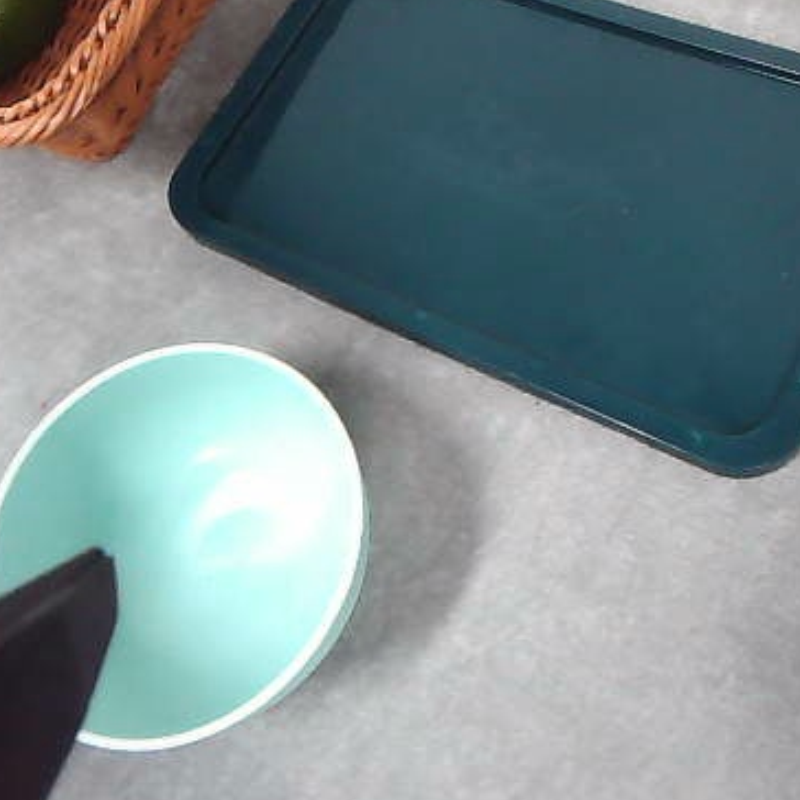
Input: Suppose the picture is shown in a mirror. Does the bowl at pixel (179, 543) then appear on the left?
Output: No.
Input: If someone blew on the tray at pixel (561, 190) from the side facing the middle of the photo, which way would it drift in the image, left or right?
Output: Right.
